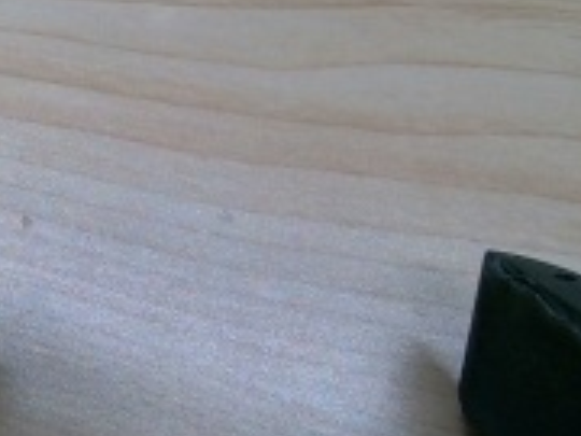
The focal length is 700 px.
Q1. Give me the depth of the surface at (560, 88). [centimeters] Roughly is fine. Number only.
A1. 15

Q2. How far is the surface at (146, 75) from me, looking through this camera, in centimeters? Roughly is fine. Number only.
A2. 13

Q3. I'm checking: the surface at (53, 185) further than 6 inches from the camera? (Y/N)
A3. N

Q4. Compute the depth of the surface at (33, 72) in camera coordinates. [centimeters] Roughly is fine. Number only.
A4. 13

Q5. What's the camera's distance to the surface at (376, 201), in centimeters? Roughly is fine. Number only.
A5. 13

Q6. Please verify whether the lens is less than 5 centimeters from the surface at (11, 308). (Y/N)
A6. N

